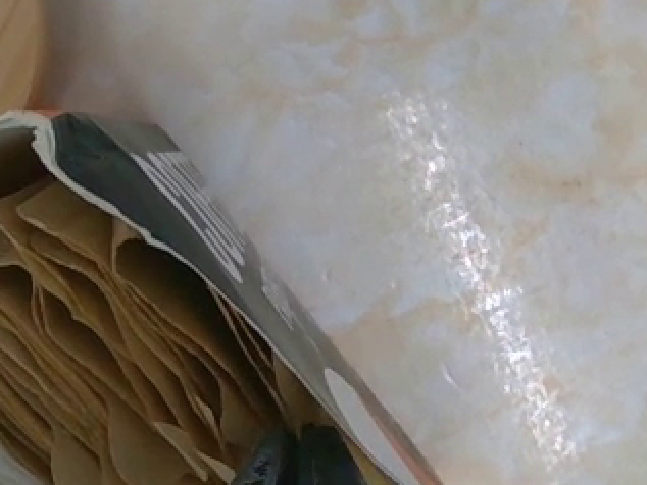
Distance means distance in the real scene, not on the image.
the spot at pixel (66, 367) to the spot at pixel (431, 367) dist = 144 millimetres
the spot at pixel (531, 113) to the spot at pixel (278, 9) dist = 76 millimetres
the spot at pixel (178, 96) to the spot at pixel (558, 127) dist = 106 millimetres
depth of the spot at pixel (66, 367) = 134 millimetres
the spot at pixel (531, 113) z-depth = 251 millimetres
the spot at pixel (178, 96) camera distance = 245 millimetres
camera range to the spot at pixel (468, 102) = 250 millimetres
